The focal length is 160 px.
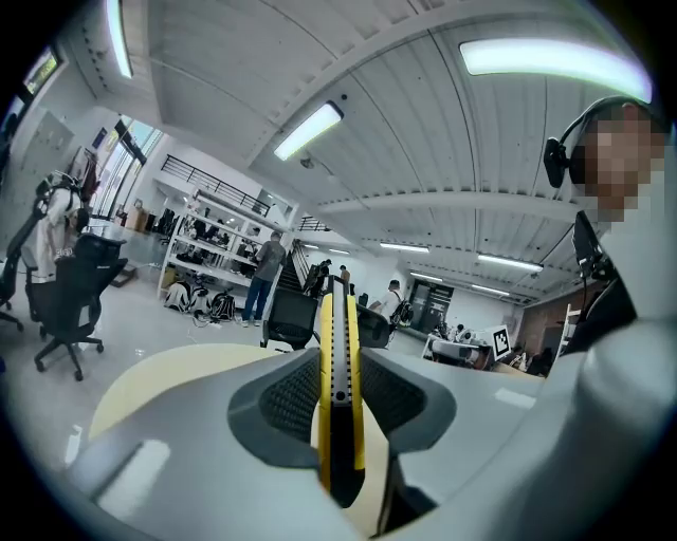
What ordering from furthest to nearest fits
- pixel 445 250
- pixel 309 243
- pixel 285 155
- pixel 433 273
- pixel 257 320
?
1. pixel 309 243
2. pixel 433 273
3. pixel 445 250
4. pixel 257 320
5. pixel 285 155

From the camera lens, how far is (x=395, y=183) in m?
2.167

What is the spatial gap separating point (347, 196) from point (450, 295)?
425.8cm

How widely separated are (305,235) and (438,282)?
16.187 ft

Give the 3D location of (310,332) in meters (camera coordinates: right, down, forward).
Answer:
(-0.291, 0.676, 1.639)

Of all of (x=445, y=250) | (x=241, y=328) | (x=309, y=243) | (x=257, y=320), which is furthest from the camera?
(x=309, y=243)

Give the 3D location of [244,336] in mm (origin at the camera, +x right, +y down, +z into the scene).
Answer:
(-1384, 1003, 2093)

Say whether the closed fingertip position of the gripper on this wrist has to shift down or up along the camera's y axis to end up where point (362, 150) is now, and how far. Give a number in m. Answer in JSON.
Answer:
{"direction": "up", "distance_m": 1.591}

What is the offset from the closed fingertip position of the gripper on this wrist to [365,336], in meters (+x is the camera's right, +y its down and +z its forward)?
(0.136, 0.293, 0.672)

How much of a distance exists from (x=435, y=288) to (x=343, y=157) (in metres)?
4.598

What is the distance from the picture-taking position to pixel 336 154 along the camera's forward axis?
1.997 meters

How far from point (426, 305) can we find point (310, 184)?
15.854 feet

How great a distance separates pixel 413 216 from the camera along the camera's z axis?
2827 mm

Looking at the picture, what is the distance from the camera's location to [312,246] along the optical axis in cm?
580.0

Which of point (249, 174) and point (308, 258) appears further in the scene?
point (308, 258)

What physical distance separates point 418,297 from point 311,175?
4661 millimetres

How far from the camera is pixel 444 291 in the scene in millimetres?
4474

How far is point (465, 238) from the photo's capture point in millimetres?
2669

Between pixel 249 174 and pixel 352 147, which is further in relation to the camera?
pixel 249 174

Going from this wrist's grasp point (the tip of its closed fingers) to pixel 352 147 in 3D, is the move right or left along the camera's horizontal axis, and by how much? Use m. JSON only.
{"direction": "right", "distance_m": 0.189}

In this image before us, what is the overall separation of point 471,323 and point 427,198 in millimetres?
4474

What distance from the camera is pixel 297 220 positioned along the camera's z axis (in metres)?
3.633

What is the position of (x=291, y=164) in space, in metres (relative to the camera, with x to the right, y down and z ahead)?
(-0.830, -1.903, 2.515)

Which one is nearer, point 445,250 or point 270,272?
point 270,272

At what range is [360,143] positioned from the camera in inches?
65.10

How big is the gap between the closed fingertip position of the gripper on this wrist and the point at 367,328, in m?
0.758

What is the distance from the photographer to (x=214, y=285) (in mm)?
2717
